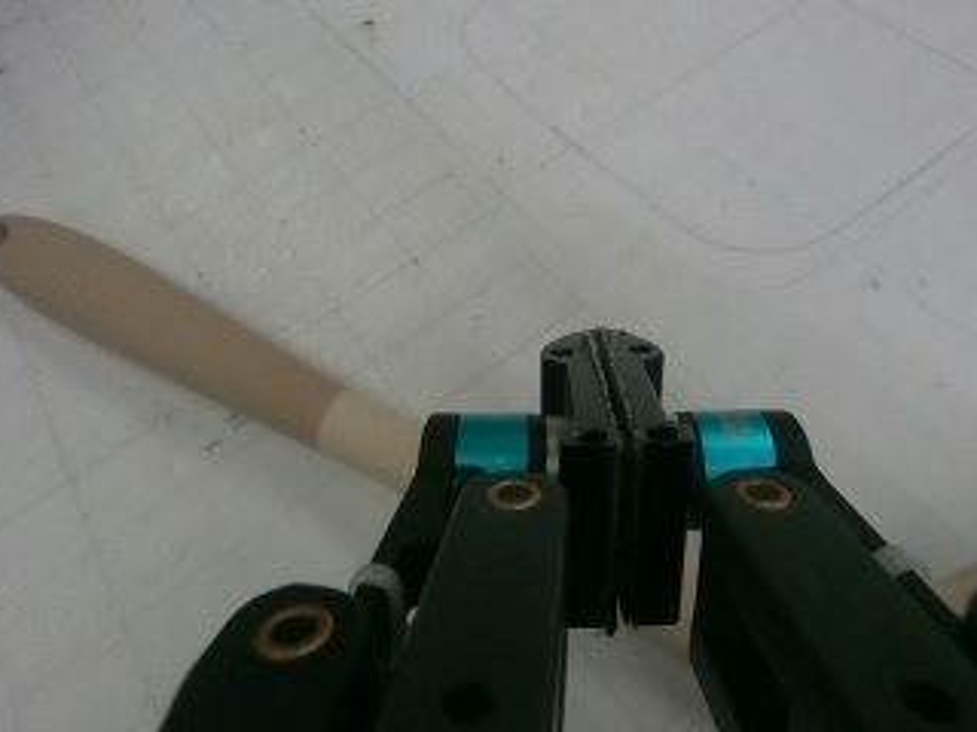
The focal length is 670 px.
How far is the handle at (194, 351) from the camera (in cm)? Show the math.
Real span ~ 1.9 cm
Edges: (178, 382), (218, 309)
Apparent span = sqrt((218 - 178)**2 + (382 - 309)**2) = 83 px
Distance from the camera = focal length * real span / apparent span = 670 * 1.9 / 83 = 15.3 cm
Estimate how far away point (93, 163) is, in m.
0.204
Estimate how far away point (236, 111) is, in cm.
20.9
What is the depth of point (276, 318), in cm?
16.7
